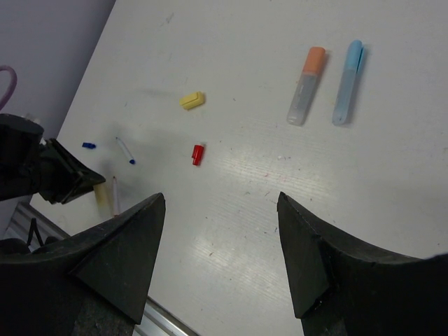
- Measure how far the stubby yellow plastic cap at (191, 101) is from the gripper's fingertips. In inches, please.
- 14.9 in.
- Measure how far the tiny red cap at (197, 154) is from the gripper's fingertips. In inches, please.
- 12.6 in.
